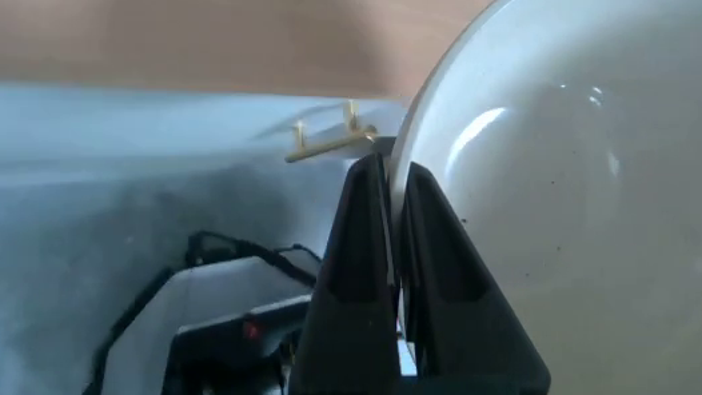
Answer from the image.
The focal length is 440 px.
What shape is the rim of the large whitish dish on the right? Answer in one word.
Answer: Curved
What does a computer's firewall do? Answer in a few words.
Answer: Blocks unwanted network traffic
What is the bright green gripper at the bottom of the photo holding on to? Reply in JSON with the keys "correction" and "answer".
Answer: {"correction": "The gripper is black, not bright green.", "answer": "the rim of a whitish dish"}
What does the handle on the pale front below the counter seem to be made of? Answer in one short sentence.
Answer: It seems to be made of metal.
camera to the bowl at (601, 187) distance pls
Answer: ~15.8 centimeters
